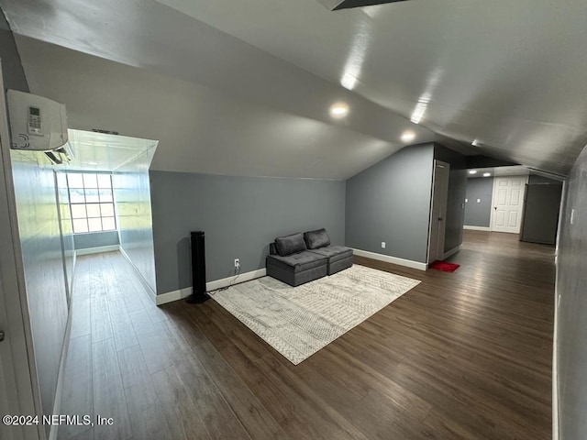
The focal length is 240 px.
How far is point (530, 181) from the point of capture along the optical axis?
7.42m

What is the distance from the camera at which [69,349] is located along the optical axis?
2.34m

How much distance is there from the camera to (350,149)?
4152 mm

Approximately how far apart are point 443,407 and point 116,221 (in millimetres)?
7469

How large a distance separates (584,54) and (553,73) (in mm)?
168

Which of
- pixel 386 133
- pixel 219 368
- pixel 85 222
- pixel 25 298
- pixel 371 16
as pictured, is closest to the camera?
pixel 371 16

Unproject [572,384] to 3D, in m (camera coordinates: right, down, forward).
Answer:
(1.27, 0.75, 1.07)

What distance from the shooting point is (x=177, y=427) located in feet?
5.11

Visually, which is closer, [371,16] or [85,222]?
[371,16]

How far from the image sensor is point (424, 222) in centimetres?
452

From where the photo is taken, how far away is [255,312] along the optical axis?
301cm

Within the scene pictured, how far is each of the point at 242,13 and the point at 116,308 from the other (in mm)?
3716

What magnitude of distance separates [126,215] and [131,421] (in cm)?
440

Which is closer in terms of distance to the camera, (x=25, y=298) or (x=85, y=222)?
(x=25, y=298)

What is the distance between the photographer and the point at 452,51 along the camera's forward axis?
2.56ft

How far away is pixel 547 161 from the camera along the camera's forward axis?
9.49 ft

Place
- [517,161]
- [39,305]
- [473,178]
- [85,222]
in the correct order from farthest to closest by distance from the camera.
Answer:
[473,178] → [85,222] → [517,161] → [39,305]

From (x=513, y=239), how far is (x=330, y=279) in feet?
23.3

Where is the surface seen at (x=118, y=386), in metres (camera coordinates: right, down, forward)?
(-1.41, 1.34, 1.90)

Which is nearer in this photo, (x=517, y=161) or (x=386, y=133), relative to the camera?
(x=386, y=133)

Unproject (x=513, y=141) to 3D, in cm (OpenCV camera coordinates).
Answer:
(199, -71, 214)

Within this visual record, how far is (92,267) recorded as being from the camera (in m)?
4.97

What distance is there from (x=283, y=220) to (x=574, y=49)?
4.09 m
